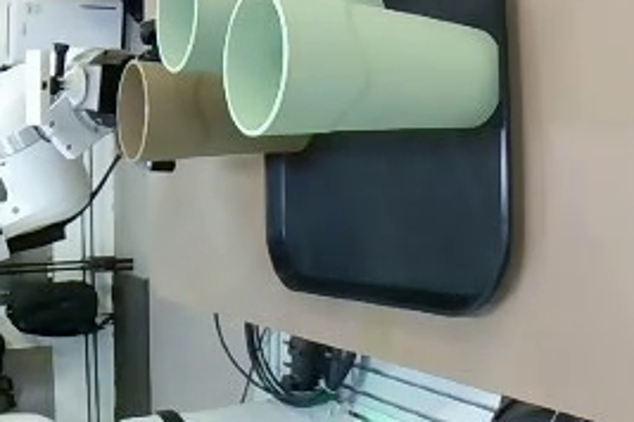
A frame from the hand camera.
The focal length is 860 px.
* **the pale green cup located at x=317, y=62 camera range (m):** 0.444
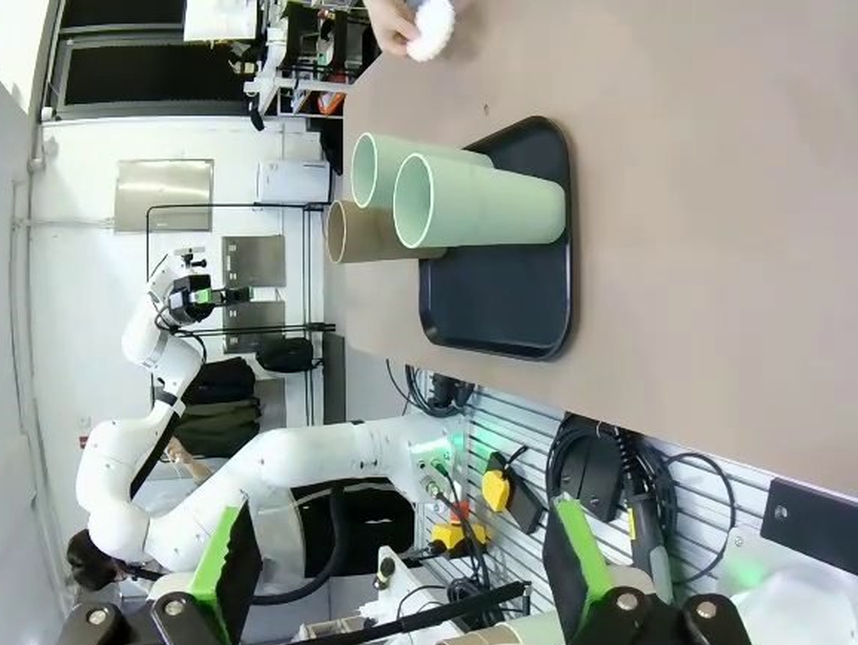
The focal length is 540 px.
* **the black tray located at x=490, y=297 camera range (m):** 0.657
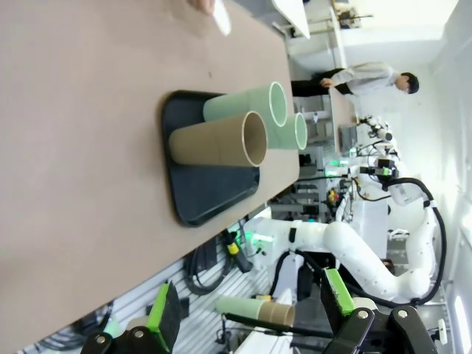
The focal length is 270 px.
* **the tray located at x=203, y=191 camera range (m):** 0.555
